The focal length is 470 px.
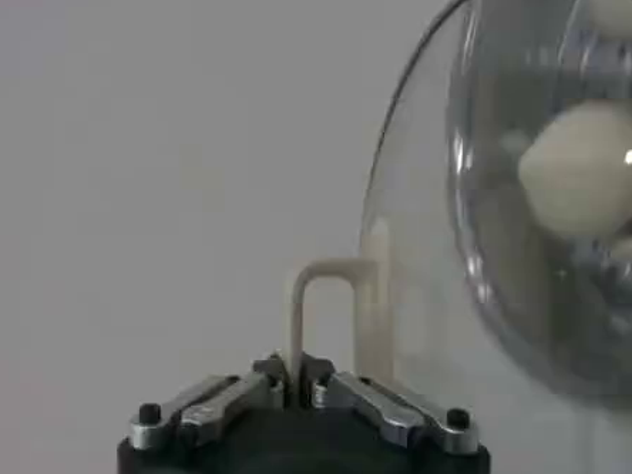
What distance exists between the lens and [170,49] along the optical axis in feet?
1.69

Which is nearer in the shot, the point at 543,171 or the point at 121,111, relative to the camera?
the point at 543,171

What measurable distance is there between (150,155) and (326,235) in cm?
21.2

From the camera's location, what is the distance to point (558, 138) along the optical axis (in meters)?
0.27

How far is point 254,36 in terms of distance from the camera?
524 millimetres

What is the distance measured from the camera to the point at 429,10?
545mm

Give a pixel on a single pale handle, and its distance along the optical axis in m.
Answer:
[336, 315], 0.499 m

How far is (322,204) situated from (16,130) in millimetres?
349

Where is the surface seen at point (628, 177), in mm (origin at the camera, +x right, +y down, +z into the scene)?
(153, -29, 248)

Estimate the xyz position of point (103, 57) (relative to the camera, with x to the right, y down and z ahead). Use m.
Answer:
(-0.238, -0.201, 0.506)

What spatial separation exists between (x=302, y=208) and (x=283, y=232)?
0.108 ft

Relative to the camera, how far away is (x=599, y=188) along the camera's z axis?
0.25 m

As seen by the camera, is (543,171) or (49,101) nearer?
(543,171)

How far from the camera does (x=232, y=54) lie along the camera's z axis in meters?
0.52

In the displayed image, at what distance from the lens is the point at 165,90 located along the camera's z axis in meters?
0.51

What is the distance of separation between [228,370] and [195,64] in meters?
0.34

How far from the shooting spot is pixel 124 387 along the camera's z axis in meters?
0.47

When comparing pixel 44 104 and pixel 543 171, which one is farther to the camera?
pixel 44 104
